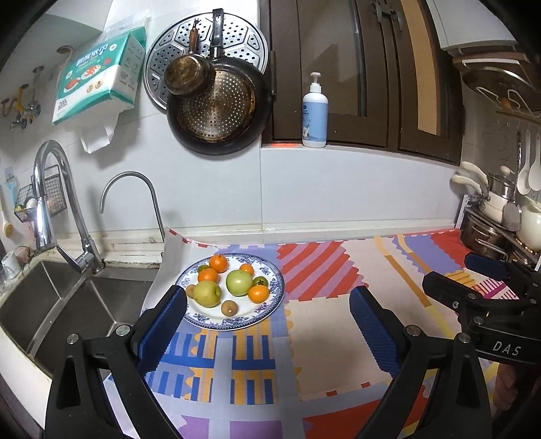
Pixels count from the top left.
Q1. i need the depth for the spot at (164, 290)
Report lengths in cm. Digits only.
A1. 37.9

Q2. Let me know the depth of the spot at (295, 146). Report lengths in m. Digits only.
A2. 0.458

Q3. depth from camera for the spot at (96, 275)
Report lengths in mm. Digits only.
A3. 434

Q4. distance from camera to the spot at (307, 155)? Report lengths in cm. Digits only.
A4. 45.2

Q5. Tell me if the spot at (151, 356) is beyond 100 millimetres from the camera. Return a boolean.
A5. false

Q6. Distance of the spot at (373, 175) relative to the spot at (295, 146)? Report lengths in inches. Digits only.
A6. 8.6

